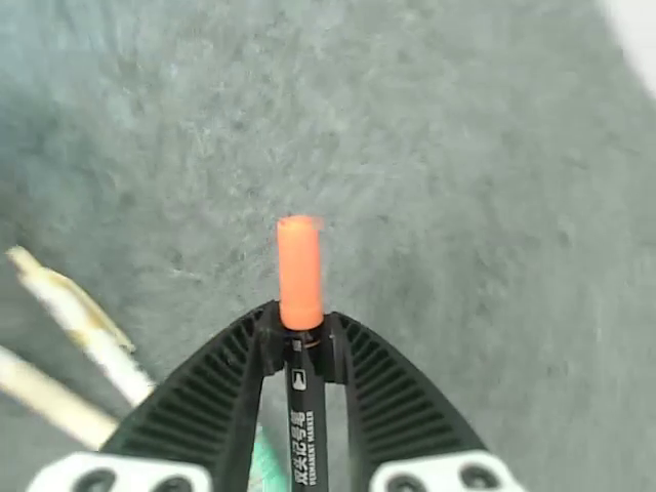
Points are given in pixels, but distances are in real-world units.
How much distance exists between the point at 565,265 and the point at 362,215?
121 millimetres

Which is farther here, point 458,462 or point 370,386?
point 370,386

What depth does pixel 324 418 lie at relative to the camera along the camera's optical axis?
0.130 metres

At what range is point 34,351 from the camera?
0.187m

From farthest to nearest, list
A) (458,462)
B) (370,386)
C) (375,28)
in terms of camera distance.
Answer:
(375,28)
(370,386)
(458,462)

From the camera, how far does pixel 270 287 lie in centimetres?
21.2

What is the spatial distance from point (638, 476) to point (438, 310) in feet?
0.563

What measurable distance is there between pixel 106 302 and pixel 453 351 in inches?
6.52

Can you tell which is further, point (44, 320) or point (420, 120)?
point (420, 120)

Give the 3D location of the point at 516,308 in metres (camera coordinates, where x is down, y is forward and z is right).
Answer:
(0.033, 0.248, 0.095)

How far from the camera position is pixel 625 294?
268 mm

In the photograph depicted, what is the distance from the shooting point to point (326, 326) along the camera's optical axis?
125 millimetres

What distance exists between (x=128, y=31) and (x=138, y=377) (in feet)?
0.472

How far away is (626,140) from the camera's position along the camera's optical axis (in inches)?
10.39

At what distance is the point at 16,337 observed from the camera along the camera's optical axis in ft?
0.608

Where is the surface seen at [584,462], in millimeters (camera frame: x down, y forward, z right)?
(123, 264, 141)

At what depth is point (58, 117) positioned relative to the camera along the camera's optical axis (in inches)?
7.27

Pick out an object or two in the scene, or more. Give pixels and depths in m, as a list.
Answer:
- black marker [301,276]: 0.120 m
- carpet [461,154]: 0.235 m
